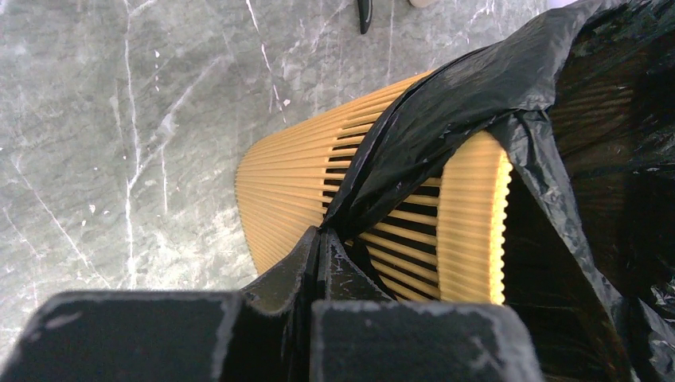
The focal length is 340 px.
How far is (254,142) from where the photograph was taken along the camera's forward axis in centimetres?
35.4

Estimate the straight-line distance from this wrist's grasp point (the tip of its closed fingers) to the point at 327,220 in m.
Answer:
0.01

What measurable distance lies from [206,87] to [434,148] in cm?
28.4

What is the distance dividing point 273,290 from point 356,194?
0.06 m

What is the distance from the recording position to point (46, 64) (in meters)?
0.26

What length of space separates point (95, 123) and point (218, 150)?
0.10m

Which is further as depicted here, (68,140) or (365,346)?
(68,140)

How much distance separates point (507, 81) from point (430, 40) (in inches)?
17.44

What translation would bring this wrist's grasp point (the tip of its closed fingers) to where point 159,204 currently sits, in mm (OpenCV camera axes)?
(-154, -7, 161)

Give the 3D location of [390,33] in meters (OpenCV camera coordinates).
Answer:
(0.070, -0.206, 0.443)

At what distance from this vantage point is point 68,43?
0.27 meters

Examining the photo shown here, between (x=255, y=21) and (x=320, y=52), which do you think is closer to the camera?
(x=255, y=21)

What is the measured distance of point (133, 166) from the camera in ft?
0.97

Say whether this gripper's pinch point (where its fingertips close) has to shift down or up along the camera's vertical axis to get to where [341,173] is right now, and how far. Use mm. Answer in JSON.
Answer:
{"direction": "up", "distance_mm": 27}

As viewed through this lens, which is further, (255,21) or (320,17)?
(320,17)

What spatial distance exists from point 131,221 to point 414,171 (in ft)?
0.92

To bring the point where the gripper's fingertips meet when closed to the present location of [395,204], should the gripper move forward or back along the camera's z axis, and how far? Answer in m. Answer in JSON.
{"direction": "back", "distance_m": 0.031}

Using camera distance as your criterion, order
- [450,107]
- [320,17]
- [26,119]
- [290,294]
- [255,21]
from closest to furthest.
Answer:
[290,294] < [450,107] < [26,119] < [255,21] < [320,17]

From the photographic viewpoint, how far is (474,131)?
93mm

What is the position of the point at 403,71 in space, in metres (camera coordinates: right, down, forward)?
(0.089, -0.163, 0.458)

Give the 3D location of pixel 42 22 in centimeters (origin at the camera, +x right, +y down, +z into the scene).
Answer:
(-22.4, -13.0, 25.9)

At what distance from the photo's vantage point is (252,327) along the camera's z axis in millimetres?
40

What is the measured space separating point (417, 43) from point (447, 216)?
1.426 ft

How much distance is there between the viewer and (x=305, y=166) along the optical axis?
20.5 cm

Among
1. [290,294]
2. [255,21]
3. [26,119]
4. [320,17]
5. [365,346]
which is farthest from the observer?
[320,17]

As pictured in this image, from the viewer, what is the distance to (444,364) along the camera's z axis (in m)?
0.03

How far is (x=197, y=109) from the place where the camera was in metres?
0.32
